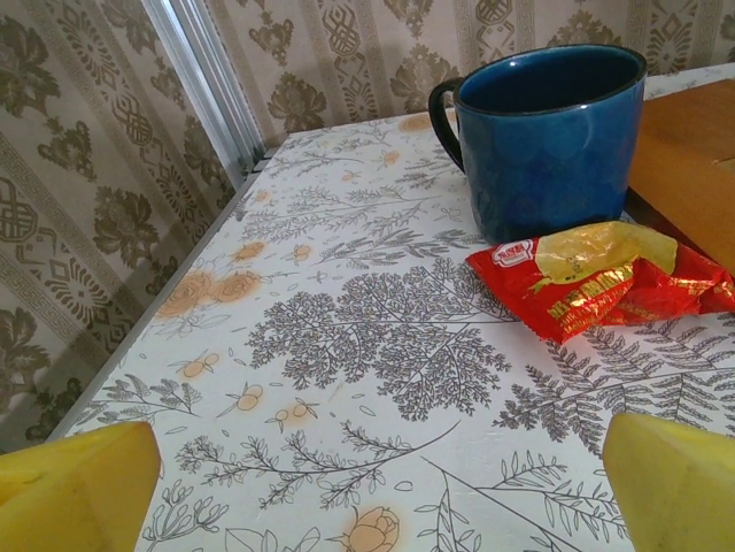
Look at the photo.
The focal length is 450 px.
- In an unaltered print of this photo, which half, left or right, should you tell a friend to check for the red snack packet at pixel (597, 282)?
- right
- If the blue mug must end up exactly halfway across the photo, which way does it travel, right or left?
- left
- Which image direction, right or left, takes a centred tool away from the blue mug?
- left
